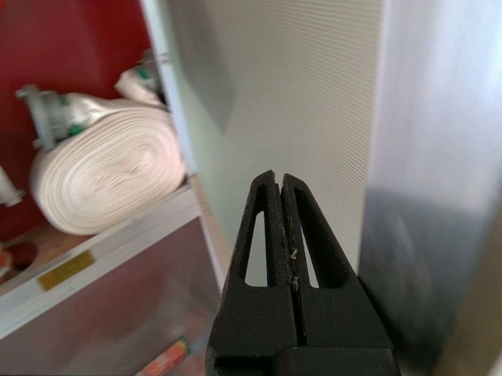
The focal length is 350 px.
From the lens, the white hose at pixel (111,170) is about 63.0cm away.
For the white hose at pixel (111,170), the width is 17.8cm.
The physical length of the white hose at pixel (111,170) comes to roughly 26.1cm.
